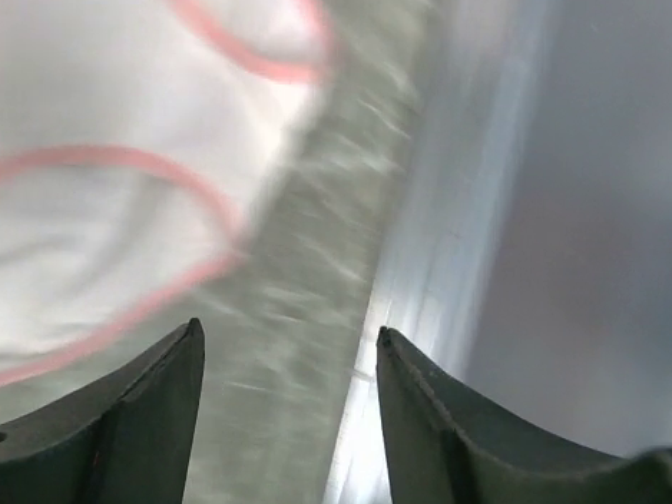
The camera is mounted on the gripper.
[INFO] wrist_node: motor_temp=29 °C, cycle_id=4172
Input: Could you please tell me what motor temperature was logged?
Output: The logged motor temperature was 29 °C.
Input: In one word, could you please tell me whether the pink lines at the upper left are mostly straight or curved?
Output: Curved
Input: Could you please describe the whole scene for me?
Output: A white fabric item with pink trim lies on a greyish-green surface with pale streaks. A shiny, pale strip runs along the edge of that surface, with a plain grey area to the right. Two dark gripper fingers reach in from the bottom, and much of the view is blurry.
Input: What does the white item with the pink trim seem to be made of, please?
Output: It seems to be made of soft fabric.
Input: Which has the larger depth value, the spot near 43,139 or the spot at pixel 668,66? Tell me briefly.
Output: The spot at pixel 668,66 lies farther out.
